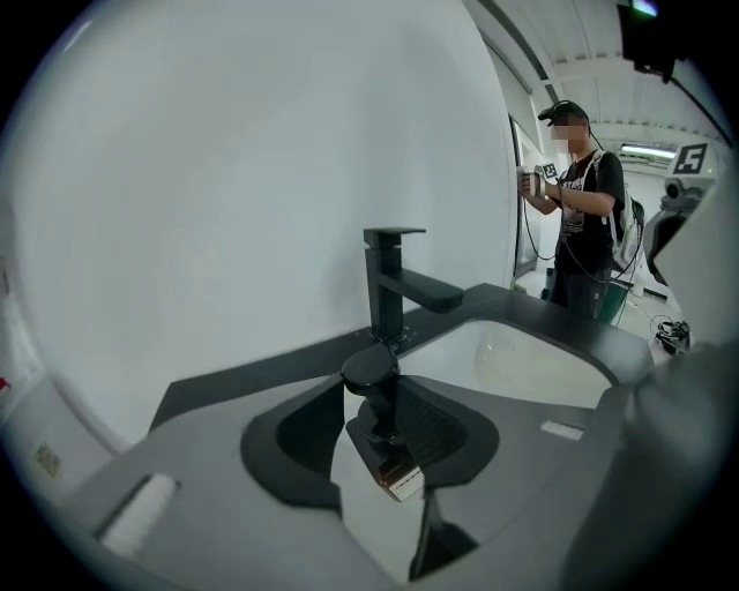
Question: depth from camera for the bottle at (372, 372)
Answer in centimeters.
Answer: 9.7 centimeters.

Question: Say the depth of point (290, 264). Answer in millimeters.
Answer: 242 millimeters.

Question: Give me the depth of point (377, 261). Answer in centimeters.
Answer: 22.8 centimeters.

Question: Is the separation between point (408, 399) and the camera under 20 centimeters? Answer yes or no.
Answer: Yes.

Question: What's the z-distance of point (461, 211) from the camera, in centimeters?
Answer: 37.9 centimeters.

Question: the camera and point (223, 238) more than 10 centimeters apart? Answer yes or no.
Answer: Yes.

